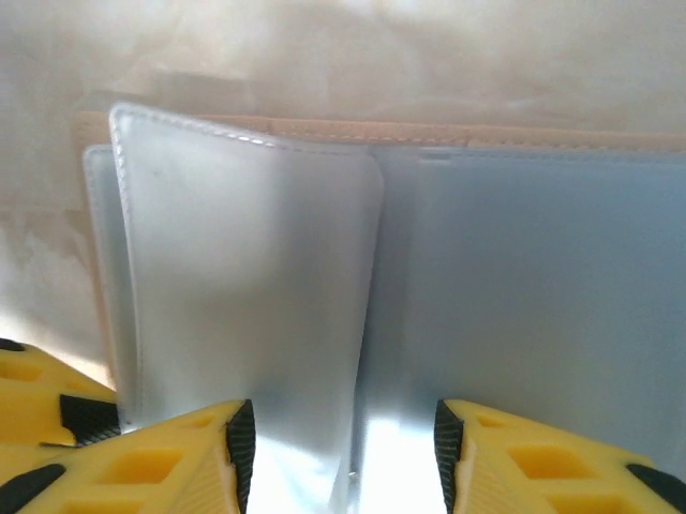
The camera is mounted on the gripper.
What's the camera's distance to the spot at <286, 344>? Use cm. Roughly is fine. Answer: That's 11 cm.
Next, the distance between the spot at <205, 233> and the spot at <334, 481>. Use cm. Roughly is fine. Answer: Around 7 cm.
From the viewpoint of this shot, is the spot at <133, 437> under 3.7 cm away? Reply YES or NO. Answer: NO
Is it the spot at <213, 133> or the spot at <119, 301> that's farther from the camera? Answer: The more distant is the spot at <119, 301>.
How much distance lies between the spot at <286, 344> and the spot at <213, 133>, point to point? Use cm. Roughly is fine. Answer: Around 6 cm, point to point.
